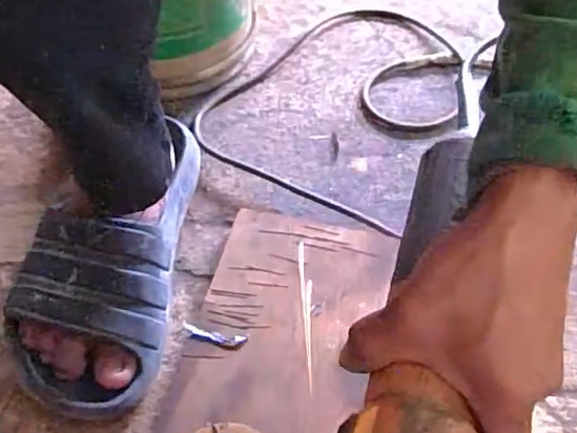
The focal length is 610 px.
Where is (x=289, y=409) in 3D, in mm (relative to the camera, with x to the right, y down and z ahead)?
(0, 134, 410)

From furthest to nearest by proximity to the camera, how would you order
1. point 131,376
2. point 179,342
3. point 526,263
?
point 179,342 > point 131,376 > point 526,263

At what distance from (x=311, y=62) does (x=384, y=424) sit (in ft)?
1.514

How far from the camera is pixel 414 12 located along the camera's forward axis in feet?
2.387

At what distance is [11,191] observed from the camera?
55.0cm

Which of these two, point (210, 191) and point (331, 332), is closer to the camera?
point (331, 332)

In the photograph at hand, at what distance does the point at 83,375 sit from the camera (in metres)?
0.413

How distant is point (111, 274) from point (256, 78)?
1.001 ft

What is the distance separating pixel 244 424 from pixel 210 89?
13.88 inches

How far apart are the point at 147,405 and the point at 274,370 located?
0.096 meters

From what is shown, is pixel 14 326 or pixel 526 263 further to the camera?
pixel 14 326

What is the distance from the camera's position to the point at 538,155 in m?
0.269

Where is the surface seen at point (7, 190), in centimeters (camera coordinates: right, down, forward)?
(-25.8, -2.3, 55.0)

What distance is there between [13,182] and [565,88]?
0.473 m

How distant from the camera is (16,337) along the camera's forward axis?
0.430 metres

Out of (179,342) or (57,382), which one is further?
(179,342)

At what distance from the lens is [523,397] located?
0.270m

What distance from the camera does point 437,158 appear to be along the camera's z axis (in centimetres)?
36.3

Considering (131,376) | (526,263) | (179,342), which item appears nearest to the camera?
(526,263)

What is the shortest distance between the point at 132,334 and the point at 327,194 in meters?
0.222

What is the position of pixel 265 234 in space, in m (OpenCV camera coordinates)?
(-0.020, 0.016, 0.503)

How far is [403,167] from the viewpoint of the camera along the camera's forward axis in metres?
0.572

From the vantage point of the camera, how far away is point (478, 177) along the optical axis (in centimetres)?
29.0
